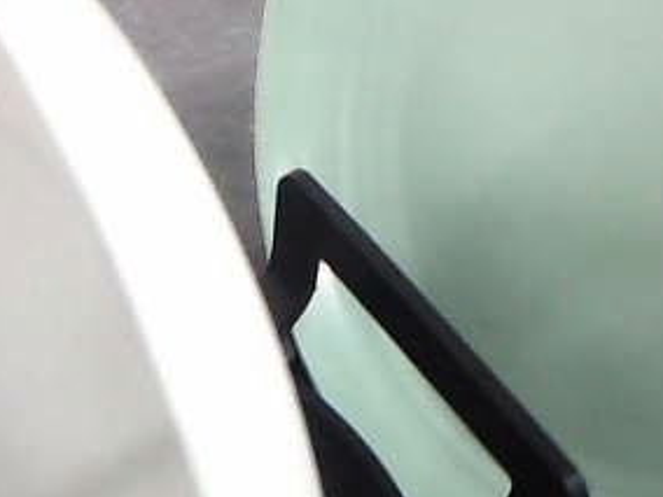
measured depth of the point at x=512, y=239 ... 27.1 cm
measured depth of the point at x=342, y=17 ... 29.0 cm
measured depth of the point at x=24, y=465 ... 16.6 cm
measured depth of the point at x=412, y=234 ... 29.5 cm
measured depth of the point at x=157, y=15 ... 43.0 cm
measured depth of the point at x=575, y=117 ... 25.4 cm
